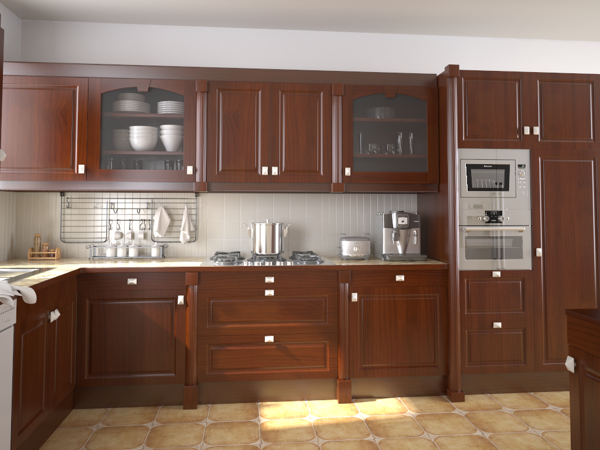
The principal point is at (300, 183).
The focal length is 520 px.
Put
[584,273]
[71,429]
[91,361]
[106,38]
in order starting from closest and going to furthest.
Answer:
[71,429] < [91,361] < [584,273] < [106,38]

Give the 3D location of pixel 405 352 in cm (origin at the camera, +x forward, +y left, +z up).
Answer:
(315, -64, -103)

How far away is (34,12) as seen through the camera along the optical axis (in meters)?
3.42

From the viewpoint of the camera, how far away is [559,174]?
331 cm

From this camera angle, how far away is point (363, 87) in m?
3.32

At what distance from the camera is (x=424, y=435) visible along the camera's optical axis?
8.64 feet

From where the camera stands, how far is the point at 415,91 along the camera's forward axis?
3354 millimetres

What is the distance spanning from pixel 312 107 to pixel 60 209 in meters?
1.86

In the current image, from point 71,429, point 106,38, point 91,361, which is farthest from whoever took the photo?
point 106,38

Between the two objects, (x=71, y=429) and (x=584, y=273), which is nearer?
(x=71, y=429)

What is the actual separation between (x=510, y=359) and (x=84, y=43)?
351 centimetres

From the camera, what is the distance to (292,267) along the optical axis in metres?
3.06

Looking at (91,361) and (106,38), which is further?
(106,38)

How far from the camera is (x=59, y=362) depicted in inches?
106

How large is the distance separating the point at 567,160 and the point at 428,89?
1.00 metres

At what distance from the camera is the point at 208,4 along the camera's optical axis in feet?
10.8

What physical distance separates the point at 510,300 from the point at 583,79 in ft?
4.93

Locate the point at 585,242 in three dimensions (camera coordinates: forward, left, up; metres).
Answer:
(3.30, -1.82, -0.37)

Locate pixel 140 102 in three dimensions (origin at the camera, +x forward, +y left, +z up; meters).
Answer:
(3.18, 0.98, 0.50)

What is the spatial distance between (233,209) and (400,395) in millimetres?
1629

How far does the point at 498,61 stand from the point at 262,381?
112 inches

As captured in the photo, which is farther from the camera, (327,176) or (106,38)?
(106,38)

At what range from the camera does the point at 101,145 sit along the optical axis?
3139 millimetres
